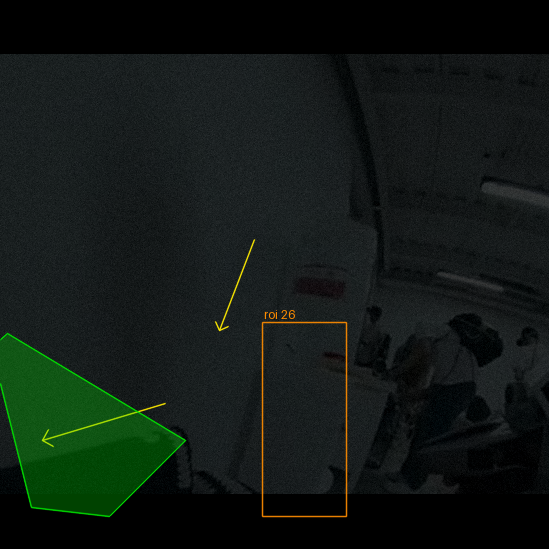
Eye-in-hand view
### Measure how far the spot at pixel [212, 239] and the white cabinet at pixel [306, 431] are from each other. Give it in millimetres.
approx. 644 millimetres

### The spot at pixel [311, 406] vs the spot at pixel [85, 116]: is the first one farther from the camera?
yep

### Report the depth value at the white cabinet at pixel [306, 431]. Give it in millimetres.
approx. 868 millimetres

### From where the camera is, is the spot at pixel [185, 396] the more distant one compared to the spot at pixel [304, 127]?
nope

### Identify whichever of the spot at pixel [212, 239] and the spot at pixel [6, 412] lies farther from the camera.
the spot at pixel [212, 239]

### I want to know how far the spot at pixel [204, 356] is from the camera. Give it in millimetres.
approx. 682 millimetres

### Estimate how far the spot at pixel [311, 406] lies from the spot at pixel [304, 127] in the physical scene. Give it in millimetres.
approx. 1110 millimetres

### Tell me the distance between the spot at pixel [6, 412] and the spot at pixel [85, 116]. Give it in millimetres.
approx. 449 millimetres

